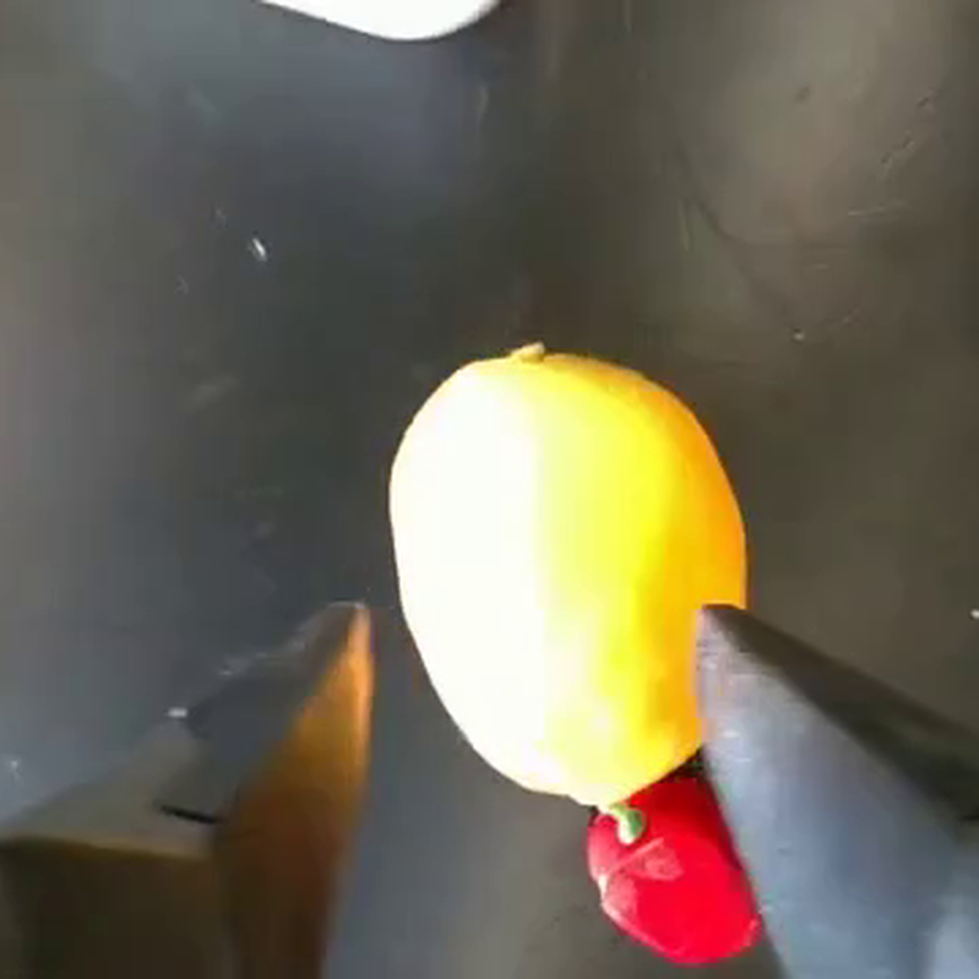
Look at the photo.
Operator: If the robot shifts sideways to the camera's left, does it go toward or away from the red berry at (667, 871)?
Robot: away from
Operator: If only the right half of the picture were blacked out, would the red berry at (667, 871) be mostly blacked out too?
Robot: yes
